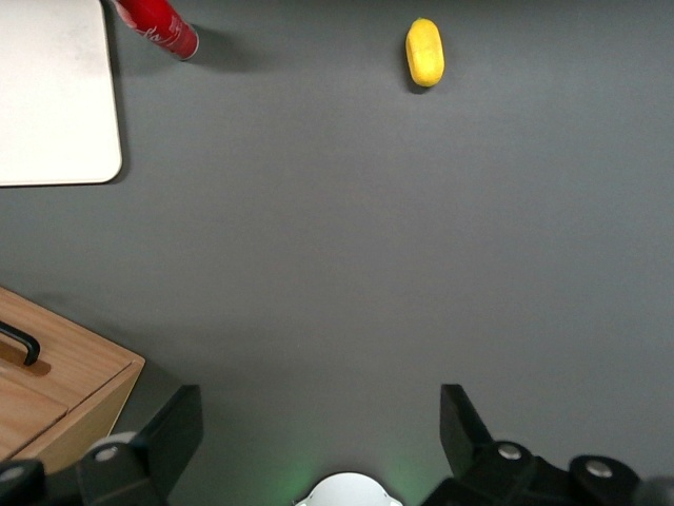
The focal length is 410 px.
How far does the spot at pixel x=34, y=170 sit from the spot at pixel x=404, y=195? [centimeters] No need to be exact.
Approx. 54 centimeters
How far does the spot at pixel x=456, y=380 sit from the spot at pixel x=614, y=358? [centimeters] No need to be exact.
Approx. 26 centimeters
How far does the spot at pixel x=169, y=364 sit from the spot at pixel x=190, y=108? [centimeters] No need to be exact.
Approx. 39 centimeters
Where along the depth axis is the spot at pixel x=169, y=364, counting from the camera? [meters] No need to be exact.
Approx. 0.64 meters
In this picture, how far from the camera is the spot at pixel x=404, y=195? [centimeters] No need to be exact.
Approx. 60 centimeters
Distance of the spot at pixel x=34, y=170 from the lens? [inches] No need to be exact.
Approx. 23 inches
